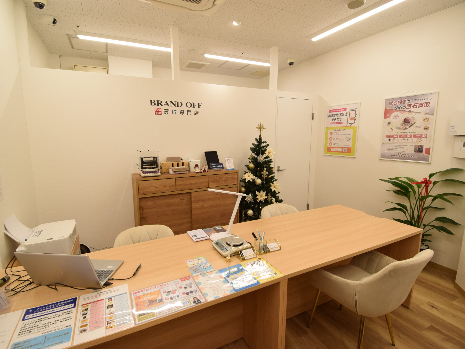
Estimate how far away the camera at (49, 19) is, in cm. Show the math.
Opposite edges: (39, 17), (56, 22)
Real span ≈ 18.9 cm
Apparent span = sqrt((56 - 39)^2 + (22 - 17)^2) = 18 px
Focal length ≈ 220 px
Depth = focal length * real span / apparent span = 220 * 18.9 / 18 = 231.0 cm
